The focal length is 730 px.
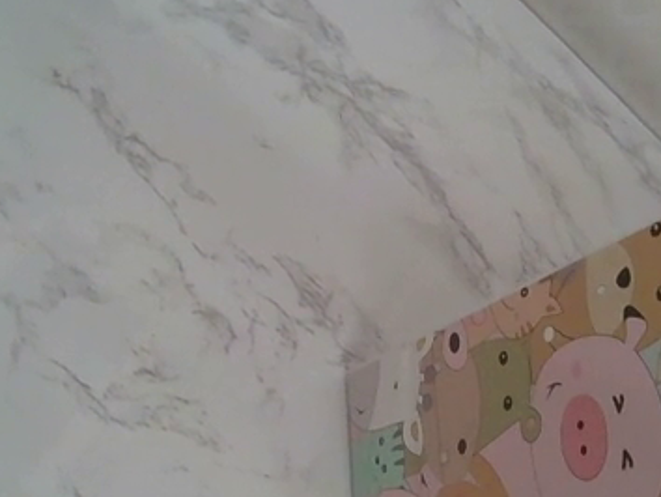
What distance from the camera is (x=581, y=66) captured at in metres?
0.594

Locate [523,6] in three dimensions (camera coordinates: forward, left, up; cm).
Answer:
(58.8, -15.3, 19.0)

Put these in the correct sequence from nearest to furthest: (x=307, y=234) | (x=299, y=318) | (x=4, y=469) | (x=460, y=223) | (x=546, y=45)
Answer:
(x=4, y=469), (x=299, y=318), (x=307, y=234), (x=460, y=223), (x=546, y=45)

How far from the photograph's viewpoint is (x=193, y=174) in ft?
1.258

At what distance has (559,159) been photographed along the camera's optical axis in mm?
534

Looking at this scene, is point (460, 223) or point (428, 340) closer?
point (428, 340)

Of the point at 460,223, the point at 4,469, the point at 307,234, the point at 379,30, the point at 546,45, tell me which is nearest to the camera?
the point at 4,469

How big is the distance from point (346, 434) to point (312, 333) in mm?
55

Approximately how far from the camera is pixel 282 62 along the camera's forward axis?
1.451 feet

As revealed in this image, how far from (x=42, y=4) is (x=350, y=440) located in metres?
0.266

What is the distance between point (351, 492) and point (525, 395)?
13.0 centimetres

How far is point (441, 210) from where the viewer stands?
0.456 metres

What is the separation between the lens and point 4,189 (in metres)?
0.335

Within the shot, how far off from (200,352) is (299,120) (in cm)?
15.5

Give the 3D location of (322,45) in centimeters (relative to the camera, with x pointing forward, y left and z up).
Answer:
(46.3, 0.4, 12.3)

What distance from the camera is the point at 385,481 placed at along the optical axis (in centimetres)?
32.6

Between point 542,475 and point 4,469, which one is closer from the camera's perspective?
point 542,475

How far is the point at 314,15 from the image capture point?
47.1 centimetres

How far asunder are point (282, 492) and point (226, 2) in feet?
0.914

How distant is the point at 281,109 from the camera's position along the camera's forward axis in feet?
1.406

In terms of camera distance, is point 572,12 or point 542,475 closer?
point 542,475

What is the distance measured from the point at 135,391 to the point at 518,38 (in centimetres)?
40.2

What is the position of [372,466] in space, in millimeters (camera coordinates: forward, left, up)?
(338, -20, -104)
